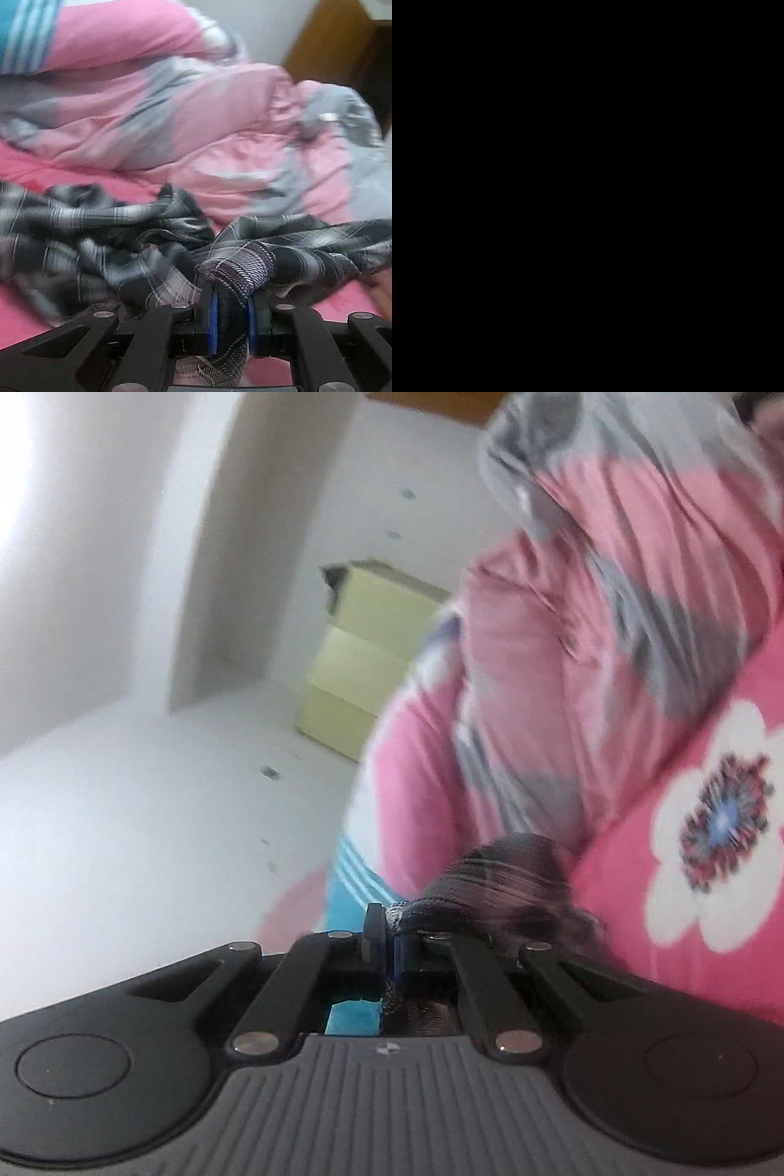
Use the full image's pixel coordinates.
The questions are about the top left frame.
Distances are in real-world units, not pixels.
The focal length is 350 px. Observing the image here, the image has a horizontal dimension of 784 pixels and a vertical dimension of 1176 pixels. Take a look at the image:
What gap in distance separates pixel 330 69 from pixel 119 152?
2267 millimetres

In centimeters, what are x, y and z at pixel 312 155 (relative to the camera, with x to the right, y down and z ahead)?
(27.3, -9.7, 78.6)

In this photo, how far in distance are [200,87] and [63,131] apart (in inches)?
11.07

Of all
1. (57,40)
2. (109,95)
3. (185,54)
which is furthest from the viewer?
(185,54)

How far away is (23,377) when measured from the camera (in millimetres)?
63

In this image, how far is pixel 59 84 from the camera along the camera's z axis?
598mm

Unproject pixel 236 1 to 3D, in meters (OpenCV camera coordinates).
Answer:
(0.264, -1.426, 2.258)

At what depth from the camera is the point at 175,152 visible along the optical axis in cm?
68.2

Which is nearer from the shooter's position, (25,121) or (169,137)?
(25,121)

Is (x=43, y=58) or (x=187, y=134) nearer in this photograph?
(x=43, y=58)

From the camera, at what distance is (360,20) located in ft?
7.384

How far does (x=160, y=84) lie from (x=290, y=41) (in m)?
2.139

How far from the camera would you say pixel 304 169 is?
2.462 ft

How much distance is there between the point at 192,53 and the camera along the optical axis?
726mm

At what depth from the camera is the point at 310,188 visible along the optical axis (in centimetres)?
70.8

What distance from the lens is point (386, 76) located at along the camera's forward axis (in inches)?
84.04

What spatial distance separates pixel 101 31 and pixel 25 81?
166 millimetres
